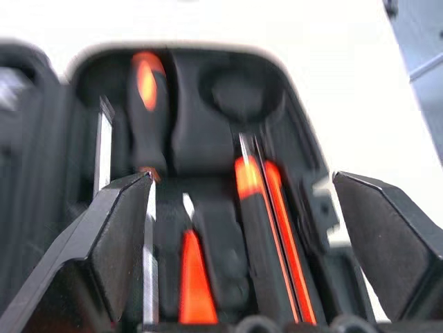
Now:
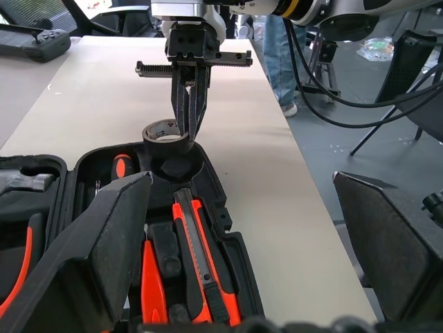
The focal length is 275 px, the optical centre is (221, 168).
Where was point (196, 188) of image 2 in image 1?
[273, 141]
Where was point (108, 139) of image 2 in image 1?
[122, 22]
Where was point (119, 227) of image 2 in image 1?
on the gripper
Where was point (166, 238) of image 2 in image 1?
[225, 235]
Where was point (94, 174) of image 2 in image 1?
[98, 86]
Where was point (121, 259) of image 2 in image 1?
on the gripper
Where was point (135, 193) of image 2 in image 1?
on the gripper
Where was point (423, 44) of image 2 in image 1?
out of view
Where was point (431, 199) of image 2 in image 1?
out of view
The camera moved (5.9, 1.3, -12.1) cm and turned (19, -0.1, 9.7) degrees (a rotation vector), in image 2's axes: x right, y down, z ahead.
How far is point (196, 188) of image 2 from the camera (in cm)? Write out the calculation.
In image 1: (273, 141)
Lens distortion: small
With the camera's turn undone = (273, 141) rotated by (-19, 0.1, -9.7) degrees = (277, 224)
Shift in x = 277 - 196 = 81 px
Pixels from centre = 277 - 221 = 56 px
Depth = (focal length × move right - pixels from centre × move ahead) / shift = (275 × 5.9 - 56 × (-12.1)) / 81 = (1622.5 - (-677.6)) / 81 = 2300.1 / 81 = 28.4 cm
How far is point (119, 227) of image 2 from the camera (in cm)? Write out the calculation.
In image 1: it moves with the camera, so can't triangulate
Depth by eye ≈ 7.2 cm
